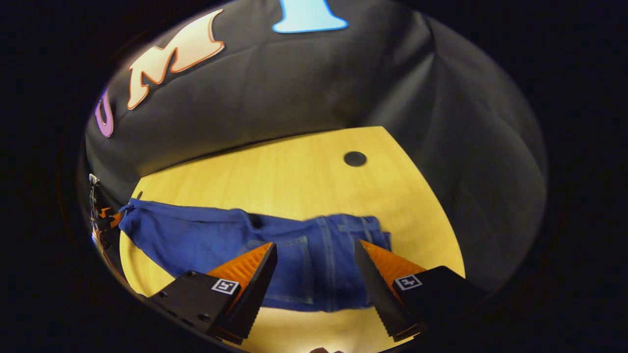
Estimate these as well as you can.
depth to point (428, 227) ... 8.7 in
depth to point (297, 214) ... 10.9 in
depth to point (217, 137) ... 14.9 in
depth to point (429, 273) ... 2.4 in
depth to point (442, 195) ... 19.6 in
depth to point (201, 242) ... 8.6 in
